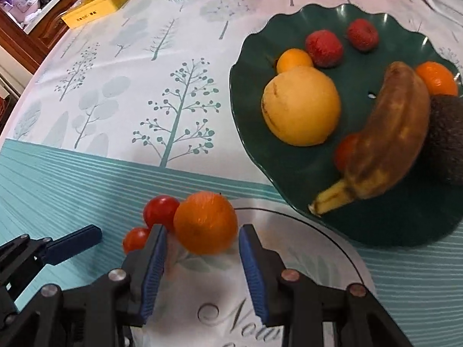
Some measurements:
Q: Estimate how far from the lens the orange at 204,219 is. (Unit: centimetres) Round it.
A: 13
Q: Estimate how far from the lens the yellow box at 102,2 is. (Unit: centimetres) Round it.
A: 36
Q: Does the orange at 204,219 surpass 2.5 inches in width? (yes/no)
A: no
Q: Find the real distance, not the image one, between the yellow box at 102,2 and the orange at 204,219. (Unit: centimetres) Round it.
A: 49
